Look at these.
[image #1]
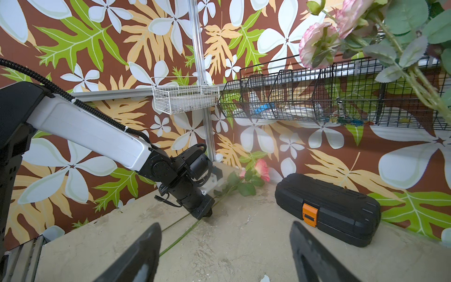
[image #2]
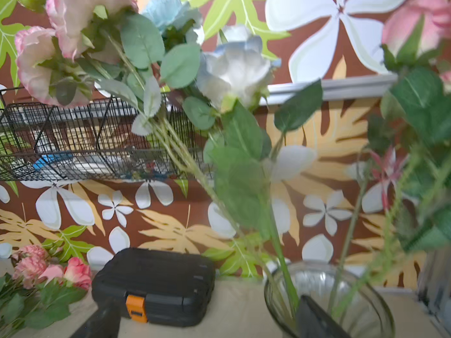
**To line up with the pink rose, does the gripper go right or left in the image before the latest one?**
right

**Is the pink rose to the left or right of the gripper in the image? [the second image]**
left

